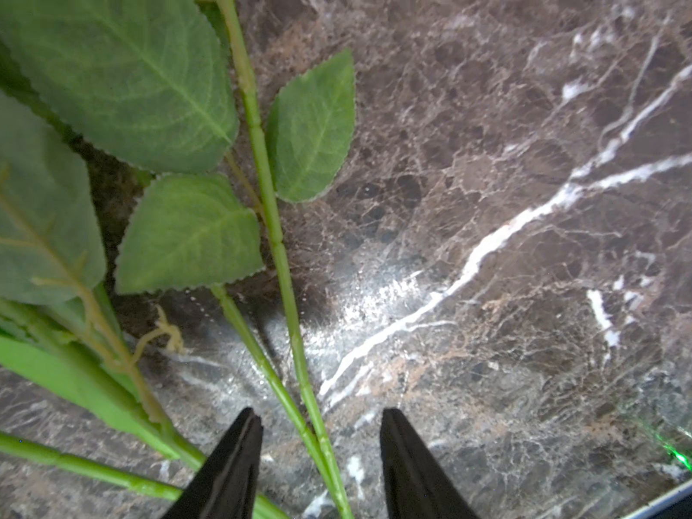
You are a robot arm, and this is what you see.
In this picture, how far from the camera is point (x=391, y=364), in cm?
The camera is 14.2cm from point (x=391, y=364).
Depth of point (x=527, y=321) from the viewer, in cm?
15.3cm from the camera.
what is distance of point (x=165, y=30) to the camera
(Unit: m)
I'd estimate 0.066m.
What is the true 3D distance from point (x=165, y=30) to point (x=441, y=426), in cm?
Roughly 18.8cm.
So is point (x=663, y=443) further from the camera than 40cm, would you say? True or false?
false
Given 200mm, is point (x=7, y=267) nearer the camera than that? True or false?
true
